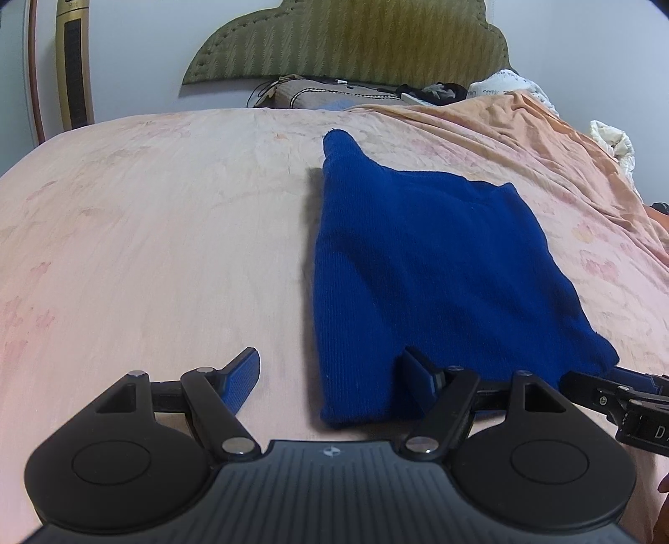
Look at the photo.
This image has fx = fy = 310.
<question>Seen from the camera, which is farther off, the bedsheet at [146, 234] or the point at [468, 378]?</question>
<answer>the bedsheet at [146, 234]</answer>
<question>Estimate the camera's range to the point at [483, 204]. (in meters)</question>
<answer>about 0.259 m</answer>
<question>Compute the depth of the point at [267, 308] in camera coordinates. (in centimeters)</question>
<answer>about 19.1 cm</answer>
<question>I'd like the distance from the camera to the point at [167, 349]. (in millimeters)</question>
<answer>about 158 mm</answer>
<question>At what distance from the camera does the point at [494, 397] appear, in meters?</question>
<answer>about 0.088 m</answer>
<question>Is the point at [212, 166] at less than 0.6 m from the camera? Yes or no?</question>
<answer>yes</answer>
